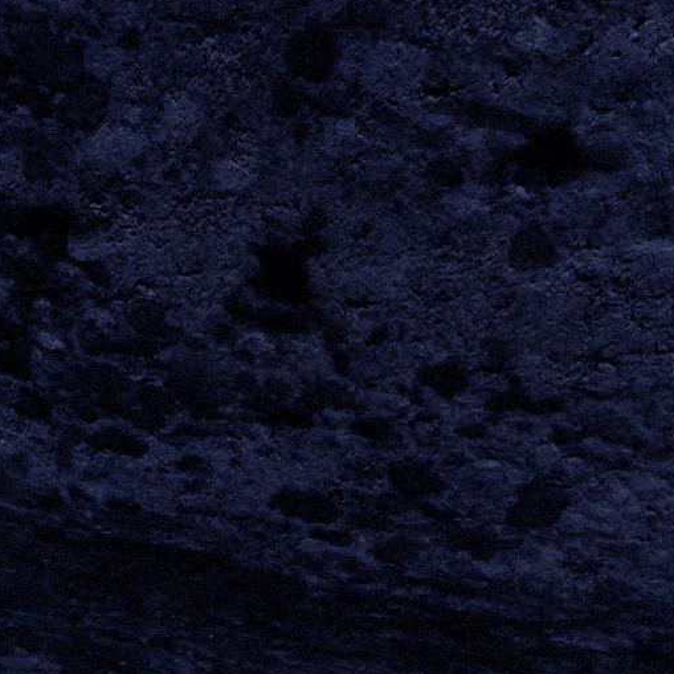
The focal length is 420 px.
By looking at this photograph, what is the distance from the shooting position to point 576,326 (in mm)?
1603

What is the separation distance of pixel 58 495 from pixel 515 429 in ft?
6.85

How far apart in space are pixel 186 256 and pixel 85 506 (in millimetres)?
1327

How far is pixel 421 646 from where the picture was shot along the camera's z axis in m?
2.08

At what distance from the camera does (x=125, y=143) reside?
1.51 m

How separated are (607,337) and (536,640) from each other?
5.02 feet

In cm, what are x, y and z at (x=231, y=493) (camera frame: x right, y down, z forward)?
(-49, 72, 186)

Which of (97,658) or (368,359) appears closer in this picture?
(368,359)

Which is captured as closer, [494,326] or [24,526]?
[494,326]

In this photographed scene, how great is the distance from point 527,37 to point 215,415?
1.69 m

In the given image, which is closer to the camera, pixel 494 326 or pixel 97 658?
pixel 494 326

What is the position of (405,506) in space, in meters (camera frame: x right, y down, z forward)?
(0.30, 0.75, 1.85)

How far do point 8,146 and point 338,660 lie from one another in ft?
9.04

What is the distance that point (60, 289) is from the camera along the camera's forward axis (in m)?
1.66

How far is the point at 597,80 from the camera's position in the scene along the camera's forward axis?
139 cm

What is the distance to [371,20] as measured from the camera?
4.53ft

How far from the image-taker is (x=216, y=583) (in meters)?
2.02

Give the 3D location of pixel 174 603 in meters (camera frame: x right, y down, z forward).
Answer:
(-0.85, 1.38, 2.07)

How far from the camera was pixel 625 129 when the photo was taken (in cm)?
143

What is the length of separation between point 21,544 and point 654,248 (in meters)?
3.03

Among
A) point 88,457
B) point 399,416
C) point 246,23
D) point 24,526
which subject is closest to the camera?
point 246,23

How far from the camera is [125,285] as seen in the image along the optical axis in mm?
1635

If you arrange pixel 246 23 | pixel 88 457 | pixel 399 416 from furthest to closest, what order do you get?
pixel 88 457 > pixel 399 416 > pixel 246 23
